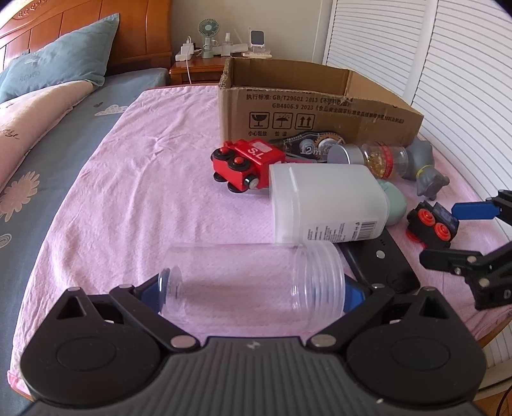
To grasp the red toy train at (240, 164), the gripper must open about 63 mm.
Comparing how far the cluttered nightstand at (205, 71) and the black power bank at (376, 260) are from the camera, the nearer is the black power bank.
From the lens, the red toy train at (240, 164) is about 186 mm away.
